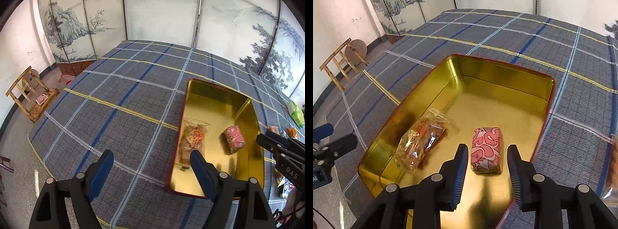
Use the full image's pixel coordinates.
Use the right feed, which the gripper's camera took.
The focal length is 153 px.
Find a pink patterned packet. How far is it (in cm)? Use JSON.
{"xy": [487, 151], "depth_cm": 16.0}
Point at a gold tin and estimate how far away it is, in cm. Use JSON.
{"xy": [506, 80], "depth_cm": 23.4}
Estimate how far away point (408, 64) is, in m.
0.342
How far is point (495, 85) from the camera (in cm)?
25.1
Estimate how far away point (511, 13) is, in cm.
47.0
